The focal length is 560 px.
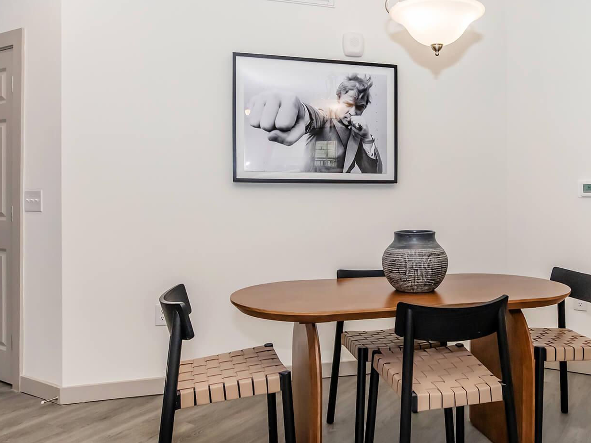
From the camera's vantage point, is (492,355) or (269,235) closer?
(492,355)

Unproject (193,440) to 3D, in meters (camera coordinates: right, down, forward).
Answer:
(-0.45, 0.99, 2.69)

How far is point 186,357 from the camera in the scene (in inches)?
134

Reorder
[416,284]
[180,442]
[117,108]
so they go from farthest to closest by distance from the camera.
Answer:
1. [117,108]
2. [180,442]
3. [416,284]

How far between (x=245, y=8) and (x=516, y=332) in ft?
7.87

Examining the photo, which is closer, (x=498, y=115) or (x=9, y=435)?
(x=9, y=435)

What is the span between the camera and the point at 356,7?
346 cm

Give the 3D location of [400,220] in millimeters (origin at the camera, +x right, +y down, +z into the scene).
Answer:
(690, -8, 3564)

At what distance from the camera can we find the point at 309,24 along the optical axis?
342 cm

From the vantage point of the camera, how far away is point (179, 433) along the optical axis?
9.11ft

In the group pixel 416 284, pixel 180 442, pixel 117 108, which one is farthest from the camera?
pixel 117 108

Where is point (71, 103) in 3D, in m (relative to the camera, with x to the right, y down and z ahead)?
(-1.20, -0.65, 3.24)

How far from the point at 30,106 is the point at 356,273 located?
2.09 m

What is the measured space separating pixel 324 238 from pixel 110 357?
1367 mm

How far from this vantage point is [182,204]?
3.35 meters

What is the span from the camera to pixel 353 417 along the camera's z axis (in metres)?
2.84

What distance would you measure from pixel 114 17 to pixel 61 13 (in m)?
0.27

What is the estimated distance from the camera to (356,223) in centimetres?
352

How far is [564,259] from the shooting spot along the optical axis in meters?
3.43

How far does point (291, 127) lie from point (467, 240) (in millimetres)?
1385

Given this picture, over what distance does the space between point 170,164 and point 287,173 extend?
66 centimetres

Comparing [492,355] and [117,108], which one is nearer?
[492,355]

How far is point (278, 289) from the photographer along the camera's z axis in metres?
2.48
